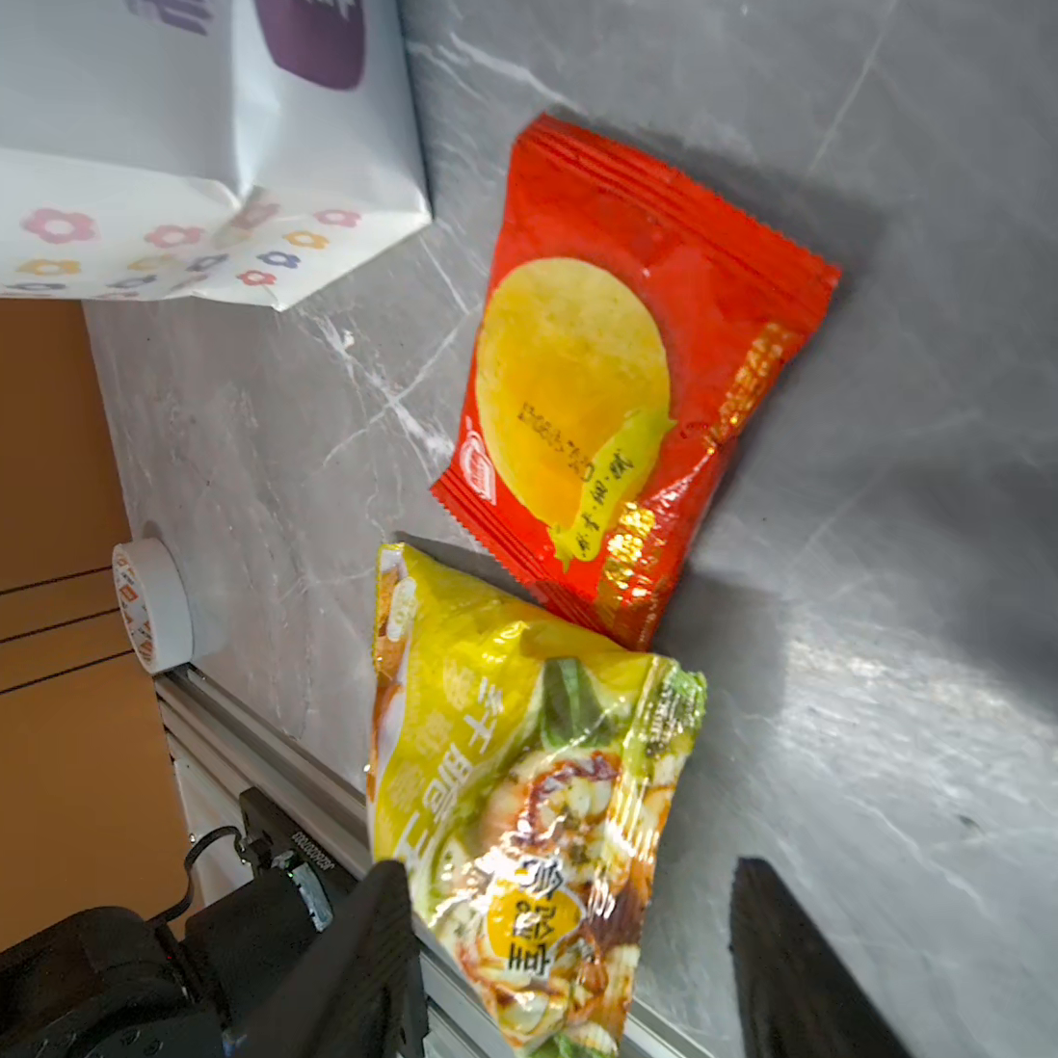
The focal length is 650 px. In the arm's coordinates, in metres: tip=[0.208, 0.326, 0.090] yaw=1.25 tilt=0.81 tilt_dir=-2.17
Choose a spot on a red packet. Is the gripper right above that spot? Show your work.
Red packet: at (657, 305)
Going straight down, the gripper lands at: (790, 699)
Gap right in the picture ≈ -0.030 m
Gap up in the picture ≈ 0.078 m
Picture right, in the arm's axes = (cos(yaw), sin(yaw)) = (cos(1.25), sin(1.25)) = (0.315, 0.949)
Picture up, in the arm's axes = (-sin(yaw), cos(yaw)) = (-0.949, 0.315)
Move = gap right * picture right + gap up * picture up = -0.030 * (0.315, 0.949) + 0.078 * (-0.949, 0.315) = (-0.083, -0.004) m
Goal = tip + move = (0.208, 0.326) + (-0.083, -0.004) = (0.125, 0.322) m
Distance to move = sqrt((-0.083)^2 + (-0.004)^2) = 0.083 m
Lined up (within 0.02 m)? 0.083 >= 0.02, so no
